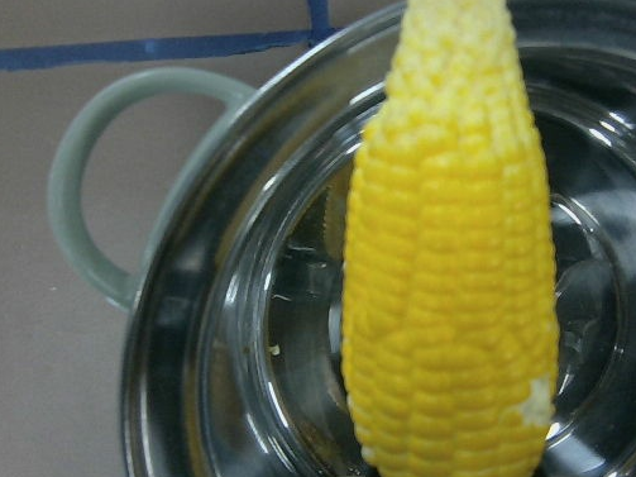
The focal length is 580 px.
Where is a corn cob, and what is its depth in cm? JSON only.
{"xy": [449, 351], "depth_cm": 11.3}
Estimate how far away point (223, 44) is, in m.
0.262
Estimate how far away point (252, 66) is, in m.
0.265
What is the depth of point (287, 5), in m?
0.263
